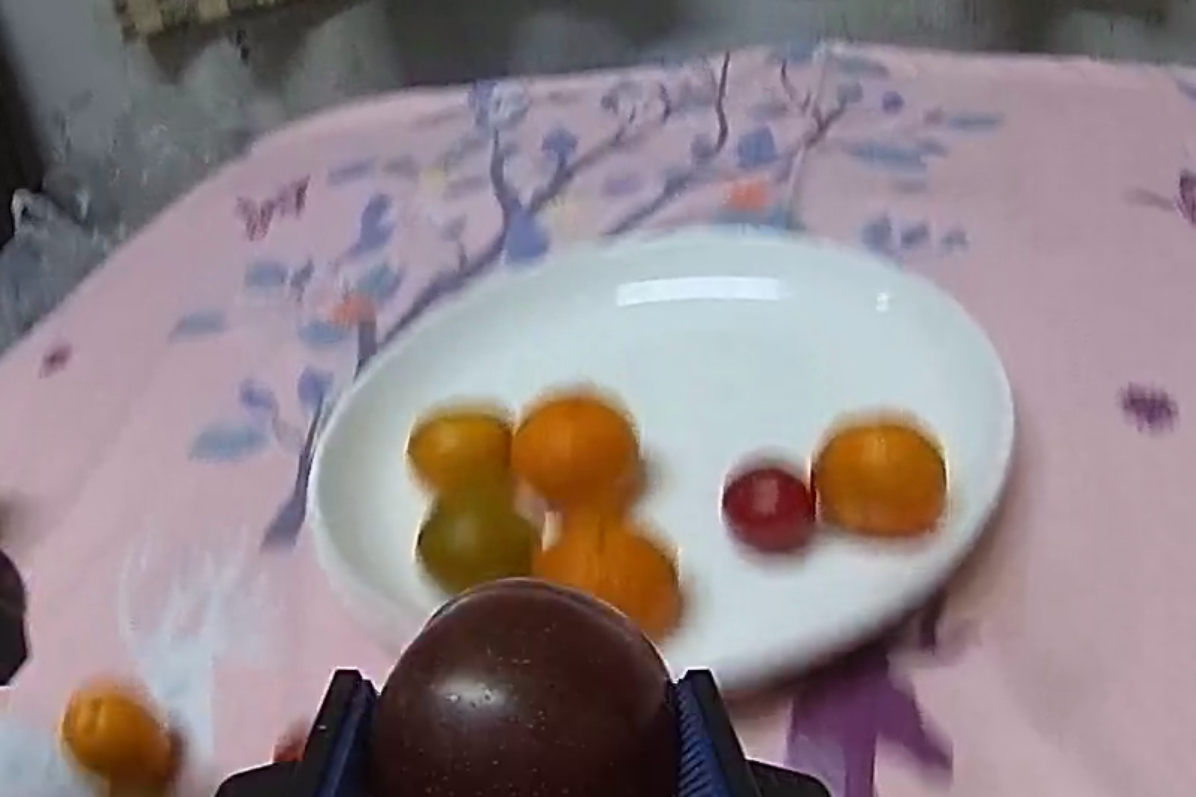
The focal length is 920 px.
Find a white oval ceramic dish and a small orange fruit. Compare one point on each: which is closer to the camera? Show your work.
White oval ceramic dish: pixel (731, 340), depth: about 38.6 cm
Small orange fruit: pixel (881, 467), depth: about 25.7 cm
Comparison: 25.7 < 38.6
Closer: small orange fruit
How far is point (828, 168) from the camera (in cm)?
49.4
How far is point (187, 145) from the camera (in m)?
1.221
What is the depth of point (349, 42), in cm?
120.7
